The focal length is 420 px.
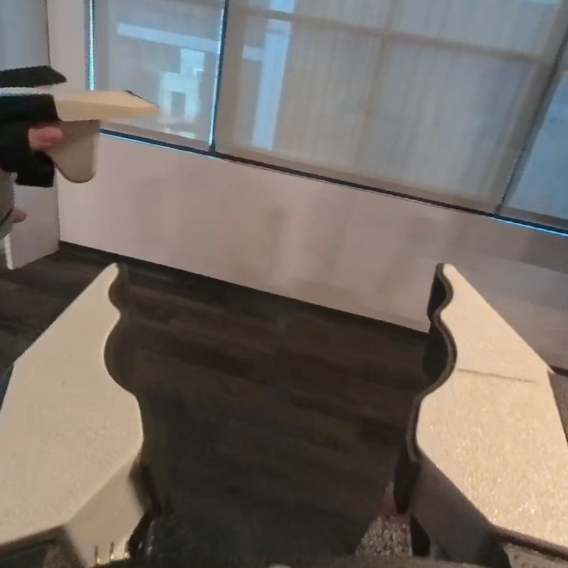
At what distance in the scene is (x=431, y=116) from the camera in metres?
2.098

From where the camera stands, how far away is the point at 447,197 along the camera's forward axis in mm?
2206

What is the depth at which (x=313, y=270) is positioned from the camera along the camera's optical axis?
2415 millimetres

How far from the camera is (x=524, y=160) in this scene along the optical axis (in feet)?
6.802

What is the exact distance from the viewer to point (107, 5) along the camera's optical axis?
7.266 feet

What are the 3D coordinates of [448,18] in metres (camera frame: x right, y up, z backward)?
(0.744, 1.190, -1.948)

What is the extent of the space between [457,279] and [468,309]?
0.014m

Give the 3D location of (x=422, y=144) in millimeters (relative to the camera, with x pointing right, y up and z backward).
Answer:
(699, 693, -2145)

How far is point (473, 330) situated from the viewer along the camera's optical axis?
0.322 ft

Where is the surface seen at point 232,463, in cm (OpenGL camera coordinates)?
(-17.1, -61.3, -141.5)

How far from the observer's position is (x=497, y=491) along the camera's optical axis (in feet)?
0.209

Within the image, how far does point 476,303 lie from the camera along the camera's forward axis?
4.25 inches

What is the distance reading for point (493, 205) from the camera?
2165 mm

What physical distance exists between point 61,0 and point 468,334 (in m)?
2.768
